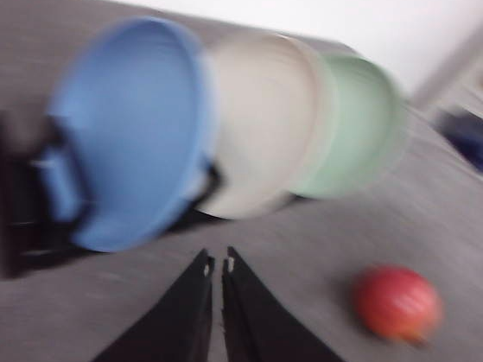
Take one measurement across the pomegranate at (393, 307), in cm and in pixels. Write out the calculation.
True size ≈ 7.9 cm
Opposite edges: (377, 335), (414, 271)
Apparent size = √((414 − 377)² + (335 − 271)²) = 74 px
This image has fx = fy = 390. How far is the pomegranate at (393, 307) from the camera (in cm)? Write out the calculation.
Distance = focal length × true size ÷ apparent size = 390 × 7.9 ÷ 74 = 41.6 cm
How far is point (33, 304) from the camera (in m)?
0.312
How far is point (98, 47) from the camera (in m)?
0.376
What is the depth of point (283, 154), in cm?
41.1
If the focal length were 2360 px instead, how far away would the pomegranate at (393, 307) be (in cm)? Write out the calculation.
Distance = focal length × true size ÷ apparent size = 2360 × 7.9 ÷ 74 = 251.9 cm
